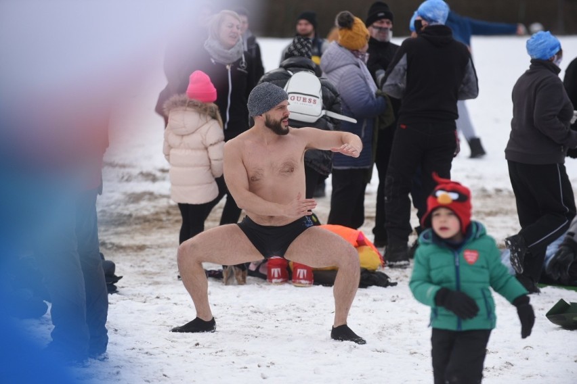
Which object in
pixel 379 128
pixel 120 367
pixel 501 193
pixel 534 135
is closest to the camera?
pixel 120 367

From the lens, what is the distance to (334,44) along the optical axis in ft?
48.0

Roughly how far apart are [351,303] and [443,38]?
3297 millimetres

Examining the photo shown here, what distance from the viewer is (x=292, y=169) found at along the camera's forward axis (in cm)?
1013

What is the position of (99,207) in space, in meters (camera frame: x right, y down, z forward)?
(-2.29, 0.19, 19.83)

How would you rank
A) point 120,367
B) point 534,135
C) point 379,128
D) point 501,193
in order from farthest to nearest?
point 501,193, point 379,128, point 534,135, point 120,367

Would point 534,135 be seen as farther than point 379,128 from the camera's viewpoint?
No

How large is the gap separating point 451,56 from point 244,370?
528cm

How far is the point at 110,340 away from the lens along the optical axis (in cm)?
1002

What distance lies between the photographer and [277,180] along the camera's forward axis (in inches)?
397

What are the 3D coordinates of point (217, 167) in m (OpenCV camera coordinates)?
(-0.58, -0.20, 13.28)

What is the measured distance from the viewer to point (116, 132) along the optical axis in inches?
1093

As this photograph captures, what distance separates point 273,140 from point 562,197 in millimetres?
3195

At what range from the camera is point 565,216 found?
12.6 m

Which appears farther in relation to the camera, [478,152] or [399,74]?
[478,152]

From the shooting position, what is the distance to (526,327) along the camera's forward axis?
727 cm

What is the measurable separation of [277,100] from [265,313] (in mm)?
2116

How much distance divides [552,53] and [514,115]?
70 cm

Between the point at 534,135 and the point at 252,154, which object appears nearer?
the point at 252,154

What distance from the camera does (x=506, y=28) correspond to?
24.9 metres

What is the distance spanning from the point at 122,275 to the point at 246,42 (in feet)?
16.6

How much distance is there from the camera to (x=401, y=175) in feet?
46.3

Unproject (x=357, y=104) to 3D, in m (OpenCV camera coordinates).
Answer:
(0.60, -0.77, 14.35)
